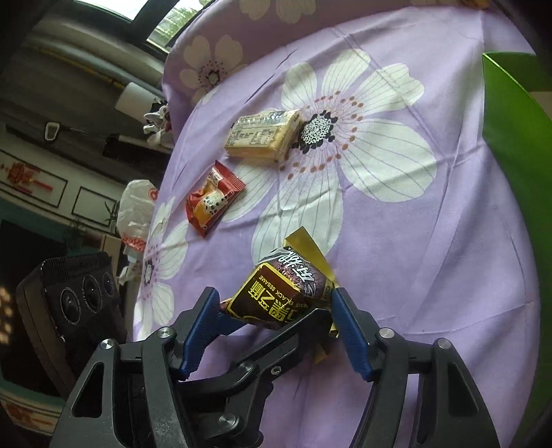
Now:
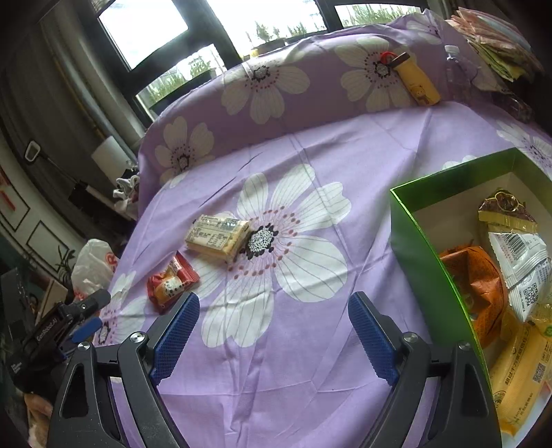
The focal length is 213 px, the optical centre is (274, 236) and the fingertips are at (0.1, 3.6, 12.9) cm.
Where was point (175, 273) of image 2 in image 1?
[216, 186]
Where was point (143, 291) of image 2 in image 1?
[183, 215]
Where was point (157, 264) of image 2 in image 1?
[195, 181]
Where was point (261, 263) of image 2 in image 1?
[321, 156]
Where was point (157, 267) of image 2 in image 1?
[196, 185]
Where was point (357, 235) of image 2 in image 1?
[440, 119]
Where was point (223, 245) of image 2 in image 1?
[270, 141]
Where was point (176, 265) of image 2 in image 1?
[215, 176]
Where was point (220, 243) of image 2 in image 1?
[266, 139]
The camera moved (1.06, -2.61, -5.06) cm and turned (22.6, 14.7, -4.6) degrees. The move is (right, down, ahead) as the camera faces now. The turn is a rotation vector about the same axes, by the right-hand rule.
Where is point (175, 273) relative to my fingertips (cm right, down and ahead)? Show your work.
Match in image 1: (216, 186)
Lens distortion: too large to triangulate
Depth by eye ~ 27.1 cm
Right of the camera ~ -13.8 cm
Down from the camera ~ 5.2 cm
From the fingertips = (right, down, depth) - fingertips = (-13.8, 5.2, 27.1) - (0.1, 3.6, 12.9) = (-13.9, 1.6, 14.2) cm
Between the fingers? no
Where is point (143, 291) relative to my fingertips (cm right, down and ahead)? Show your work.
Match in image 1: (183, 215)
Lens distortion: too large to triangulate
Depth by eye ~ 28.6 cm
Right of the camera ~ -20.9 cm
Down from the camera ~ 8.8 cm
From the fingertips = (right, down, depth) - fingertips = (-20.9, 8.8, 28.6) - (0.1, 3.6, 12.9) = (-21.0, 5.2, 15.7) cm
Between the fingers? no
